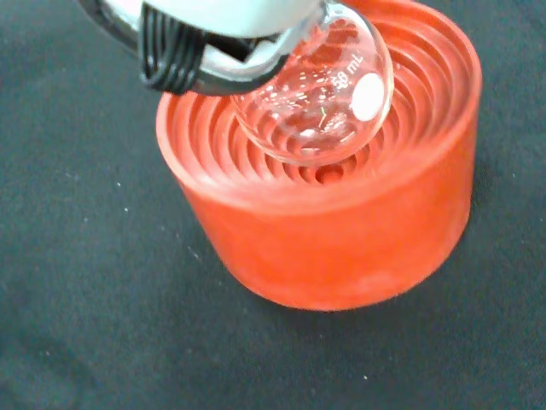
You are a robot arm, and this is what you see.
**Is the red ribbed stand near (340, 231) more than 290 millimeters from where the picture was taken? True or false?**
false

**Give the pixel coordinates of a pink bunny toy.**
not in the image

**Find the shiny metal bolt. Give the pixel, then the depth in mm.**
not in view

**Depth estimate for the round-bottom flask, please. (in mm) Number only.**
143

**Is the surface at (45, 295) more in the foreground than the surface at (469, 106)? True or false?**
false

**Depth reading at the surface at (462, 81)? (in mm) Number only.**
144

